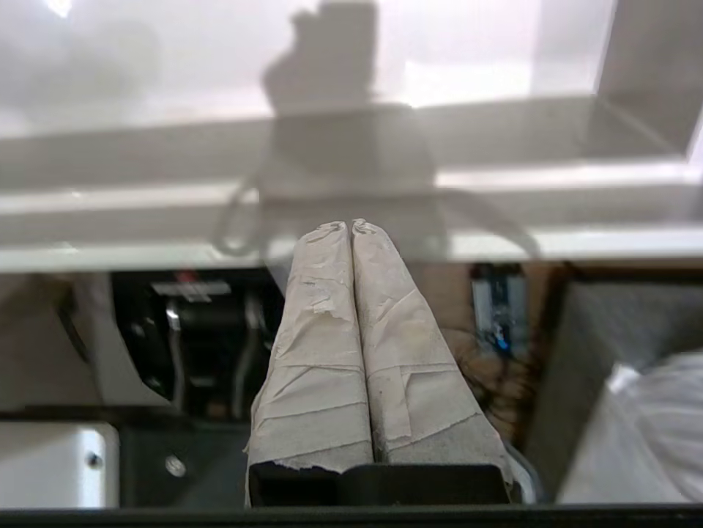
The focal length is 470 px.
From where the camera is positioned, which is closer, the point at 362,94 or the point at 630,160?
the point at 630,160

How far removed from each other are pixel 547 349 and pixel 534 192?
788 mm

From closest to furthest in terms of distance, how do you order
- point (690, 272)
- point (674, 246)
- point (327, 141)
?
point (674, 246) < point (327, 141) < point (690, 272)

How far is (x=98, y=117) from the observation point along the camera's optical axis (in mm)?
459

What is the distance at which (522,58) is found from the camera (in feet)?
1.376

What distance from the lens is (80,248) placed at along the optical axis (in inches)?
11.78

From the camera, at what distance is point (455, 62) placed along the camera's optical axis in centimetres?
42.3

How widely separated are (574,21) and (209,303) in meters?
0.623

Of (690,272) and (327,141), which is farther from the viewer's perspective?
(690,272)

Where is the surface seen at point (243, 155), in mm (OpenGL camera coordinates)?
(-93, 93, -394)

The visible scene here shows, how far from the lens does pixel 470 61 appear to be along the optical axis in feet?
1.383

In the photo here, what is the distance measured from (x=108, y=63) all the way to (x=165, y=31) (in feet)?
0.227

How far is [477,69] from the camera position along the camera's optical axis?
425mm

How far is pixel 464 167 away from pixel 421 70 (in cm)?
14.0

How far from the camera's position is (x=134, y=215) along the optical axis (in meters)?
0.330

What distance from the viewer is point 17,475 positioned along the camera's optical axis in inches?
10.94

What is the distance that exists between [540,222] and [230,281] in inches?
22.01

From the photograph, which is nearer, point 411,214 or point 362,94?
point 411,214

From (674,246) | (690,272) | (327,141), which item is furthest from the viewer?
(690,272)

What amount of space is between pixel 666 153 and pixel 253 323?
0.620m

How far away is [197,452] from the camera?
0.334 m

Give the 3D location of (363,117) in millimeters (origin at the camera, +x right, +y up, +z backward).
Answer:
(10, 134, -434)

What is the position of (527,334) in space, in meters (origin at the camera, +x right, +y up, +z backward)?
(0.374, -0.151, -1.043)
